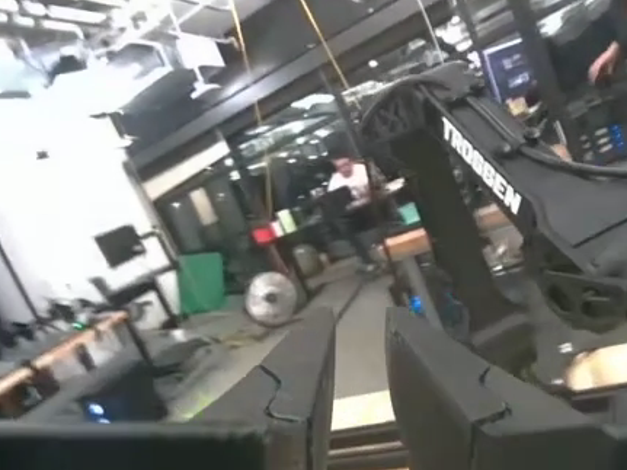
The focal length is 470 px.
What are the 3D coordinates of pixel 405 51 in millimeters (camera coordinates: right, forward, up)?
(796, 4101, 1585)

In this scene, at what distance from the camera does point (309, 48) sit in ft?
14.340

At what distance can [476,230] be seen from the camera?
0.471 m

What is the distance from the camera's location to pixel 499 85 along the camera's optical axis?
3222 millimetres

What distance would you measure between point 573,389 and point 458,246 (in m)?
0.250

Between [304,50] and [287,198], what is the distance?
1406 millimetres

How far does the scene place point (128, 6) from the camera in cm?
357.3

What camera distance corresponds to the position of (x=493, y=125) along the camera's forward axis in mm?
339

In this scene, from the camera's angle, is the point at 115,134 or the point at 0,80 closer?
the point at 0,80

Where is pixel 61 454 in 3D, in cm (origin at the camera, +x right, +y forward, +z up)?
(-1.9, 3.5, -1.7)

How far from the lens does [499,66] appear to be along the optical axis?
10.405ft

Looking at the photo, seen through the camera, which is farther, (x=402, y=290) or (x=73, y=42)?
(x=73, y=42)

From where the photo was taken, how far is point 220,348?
4621 millimetres

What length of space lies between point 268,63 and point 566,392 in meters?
4.417

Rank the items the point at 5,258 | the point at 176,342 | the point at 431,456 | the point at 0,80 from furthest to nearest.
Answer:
1. the point at 176,342
2. the point at 5,258
3. the point at 0,80
4. the point at 431,456

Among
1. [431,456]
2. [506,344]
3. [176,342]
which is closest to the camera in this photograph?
[431,456]

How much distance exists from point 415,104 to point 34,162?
4.774 metres

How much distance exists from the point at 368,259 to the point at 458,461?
15.020 ft

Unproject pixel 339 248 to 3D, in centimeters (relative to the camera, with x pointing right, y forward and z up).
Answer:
(25.9, 463.1, -13.1)

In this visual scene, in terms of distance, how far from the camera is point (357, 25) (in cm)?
417.6

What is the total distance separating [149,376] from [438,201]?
11.664ft

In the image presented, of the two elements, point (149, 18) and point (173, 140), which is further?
point (173, 140)

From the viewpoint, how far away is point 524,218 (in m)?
0.296
